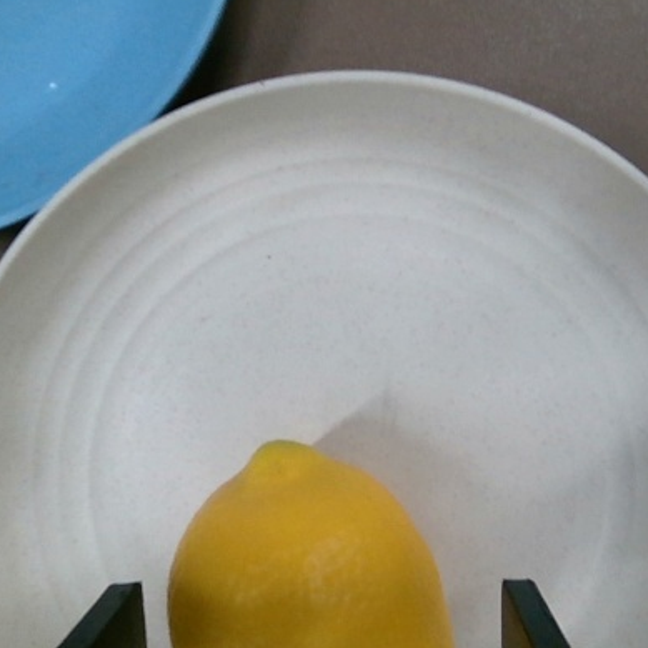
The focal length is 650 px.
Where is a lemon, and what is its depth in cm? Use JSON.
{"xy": [312, 608], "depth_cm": 13.0}
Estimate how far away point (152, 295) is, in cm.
17.9
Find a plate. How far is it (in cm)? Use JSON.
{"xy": [528, 342], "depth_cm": 17.3}
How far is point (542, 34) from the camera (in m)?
0.182
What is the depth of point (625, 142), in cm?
18.1
